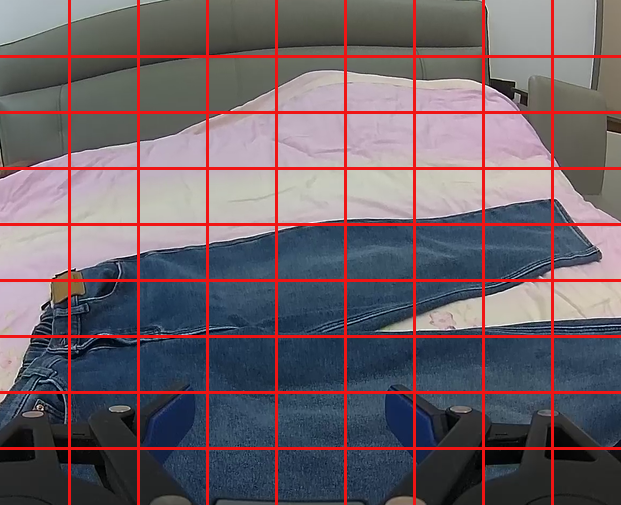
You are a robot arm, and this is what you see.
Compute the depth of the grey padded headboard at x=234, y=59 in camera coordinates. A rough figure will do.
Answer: The depth is 1130 mm.
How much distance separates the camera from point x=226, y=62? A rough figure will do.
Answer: It's roughly 1128 mm from the lens.
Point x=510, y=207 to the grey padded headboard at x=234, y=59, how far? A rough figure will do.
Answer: Somewhere around 926 mm.
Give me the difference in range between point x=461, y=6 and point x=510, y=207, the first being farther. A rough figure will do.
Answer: Close to 535 mm.
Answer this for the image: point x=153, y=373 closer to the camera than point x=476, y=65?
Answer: Yes.
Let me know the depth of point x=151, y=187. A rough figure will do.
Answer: It's about 742 mm away.
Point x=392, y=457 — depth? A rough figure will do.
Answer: Around 295 mm.
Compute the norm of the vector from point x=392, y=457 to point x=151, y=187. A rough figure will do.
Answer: Roughly 666 mm in a straight line.
